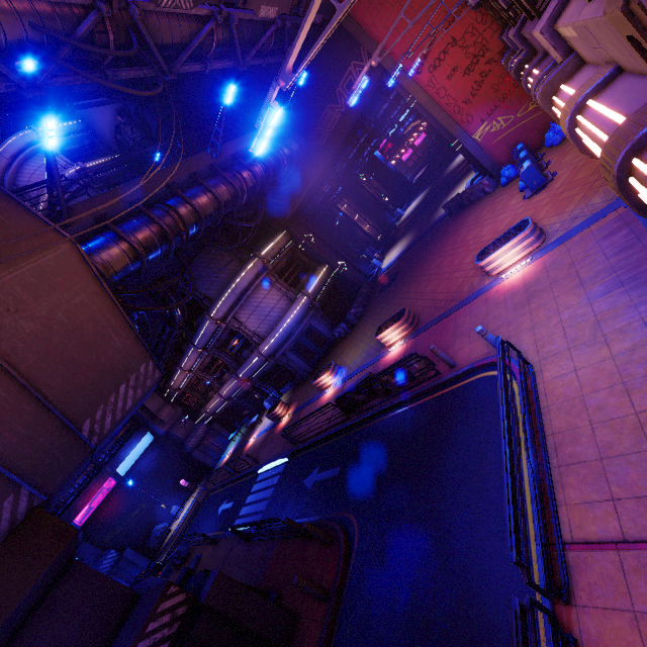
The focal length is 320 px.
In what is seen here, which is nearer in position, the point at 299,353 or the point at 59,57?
the point at 59,57

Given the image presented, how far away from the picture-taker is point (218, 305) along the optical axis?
23875 millimetres

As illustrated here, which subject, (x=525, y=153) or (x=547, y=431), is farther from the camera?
(x=525, y=153)

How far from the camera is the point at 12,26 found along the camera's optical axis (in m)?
7.18

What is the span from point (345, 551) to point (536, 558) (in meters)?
5.54

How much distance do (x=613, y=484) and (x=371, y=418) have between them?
8854 mm

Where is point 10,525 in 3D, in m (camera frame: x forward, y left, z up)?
(7.46, 7.22, -4.65)

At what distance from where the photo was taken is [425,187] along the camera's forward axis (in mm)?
40406

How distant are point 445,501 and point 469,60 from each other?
19.5 metres

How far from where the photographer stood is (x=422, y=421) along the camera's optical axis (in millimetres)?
10664

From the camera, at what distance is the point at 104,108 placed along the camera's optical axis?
98.3 ft

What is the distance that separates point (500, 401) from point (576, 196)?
9466mm

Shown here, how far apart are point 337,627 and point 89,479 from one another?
33.1 m

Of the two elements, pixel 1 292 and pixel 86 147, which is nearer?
pixel 1 292

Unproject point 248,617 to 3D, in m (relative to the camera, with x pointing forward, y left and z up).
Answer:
(8.61, 2.00, -7.82)

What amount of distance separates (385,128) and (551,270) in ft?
64.8

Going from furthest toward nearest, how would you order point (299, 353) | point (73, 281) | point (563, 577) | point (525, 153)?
point (299, 353) → point (525, 153) → point (73, 281) → point (563, 577)

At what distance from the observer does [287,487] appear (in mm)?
16031

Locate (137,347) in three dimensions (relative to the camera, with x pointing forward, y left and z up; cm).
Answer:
(1010, 579, -74)

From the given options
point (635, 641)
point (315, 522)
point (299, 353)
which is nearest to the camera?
point (635, 641)

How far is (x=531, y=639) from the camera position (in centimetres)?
495

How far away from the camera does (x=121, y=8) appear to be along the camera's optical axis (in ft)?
30.6

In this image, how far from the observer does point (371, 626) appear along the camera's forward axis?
7.32 meters
